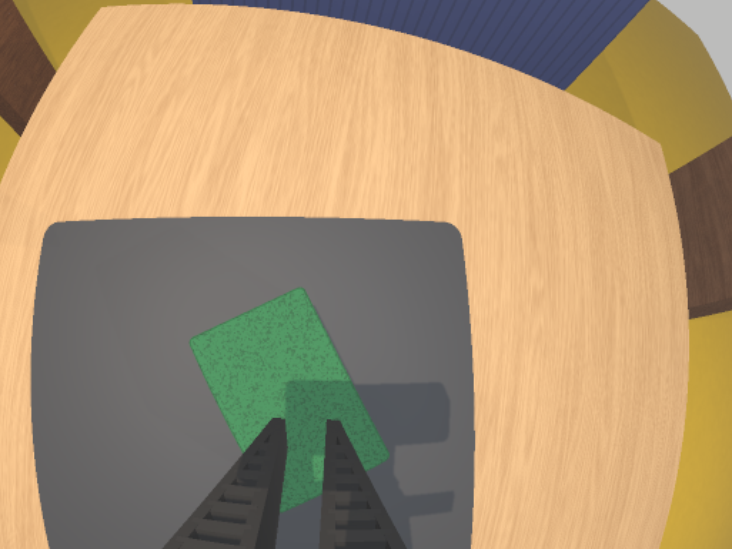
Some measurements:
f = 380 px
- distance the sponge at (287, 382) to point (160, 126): 7.5 inches.
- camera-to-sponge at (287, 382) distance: 6.3 inches.
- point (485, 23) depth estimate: 17.8 inches.
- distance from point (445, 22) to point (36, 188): 21.5 inches.
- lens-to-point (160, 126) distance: 8.5 inches.
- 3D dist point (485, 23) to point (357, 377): 20.7 inches.
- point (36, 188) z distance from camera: 7.3 inches.
